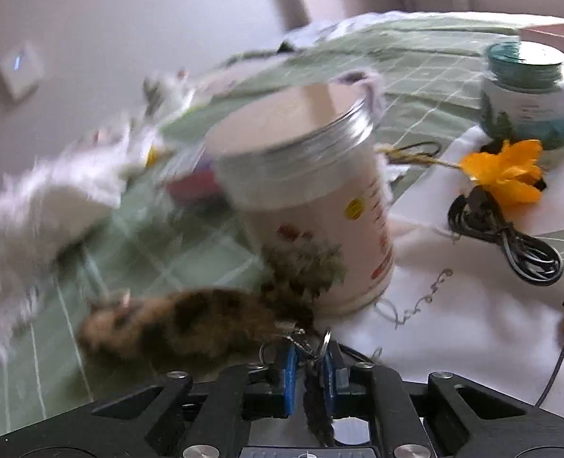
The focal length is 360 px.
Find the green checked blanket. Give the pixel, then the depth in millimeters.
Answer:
(122, 240), 325 millimeters

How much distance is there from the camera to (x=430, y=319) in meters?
0.155

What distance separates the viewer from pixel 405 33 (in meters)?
0.617

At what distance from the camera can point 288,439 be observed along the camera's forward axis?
0.423 ft

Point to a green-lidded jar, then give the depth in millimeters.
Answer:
(527, 92), 191 millimeters

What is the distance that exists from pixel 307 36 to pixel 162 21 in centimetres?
57.8

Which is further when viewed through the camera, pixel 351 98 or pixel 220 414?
pixel 351 98

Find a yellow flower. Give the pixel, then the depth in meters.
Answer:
(503, 173), 0.164 meters

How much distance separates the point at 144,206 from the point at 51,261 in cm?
11.8

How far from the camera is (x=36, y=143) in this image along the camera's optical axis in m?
1.033

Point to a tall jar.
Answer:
(304, 206)

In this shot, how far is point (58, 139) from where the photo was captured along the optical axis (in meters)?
1.081

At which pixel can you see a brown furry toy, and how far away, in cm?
(189,321), 17.2 cm

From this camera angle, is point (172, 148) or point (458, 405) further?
point (172, 148)

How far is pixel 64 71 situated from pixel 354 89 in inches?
50.79

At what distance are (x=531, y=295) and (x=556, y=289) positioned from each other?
14 millimetres

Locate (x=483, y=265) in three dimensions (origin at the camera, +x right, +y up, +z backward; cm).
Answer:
(10.4, -1.7, -16.4)

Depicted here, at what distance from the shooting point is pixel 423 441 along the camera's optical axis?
56 millimetres

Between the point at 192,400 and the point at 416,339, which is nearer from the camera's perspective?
the point at 192,400

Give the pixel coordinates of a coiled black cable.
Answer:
[510,245]

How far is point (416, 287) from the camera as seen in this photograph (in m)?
0.175

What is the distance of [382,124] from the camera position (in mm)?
326

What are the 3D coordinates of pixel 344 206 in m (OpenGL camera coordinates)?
(0.025, 0.009, -0.144)
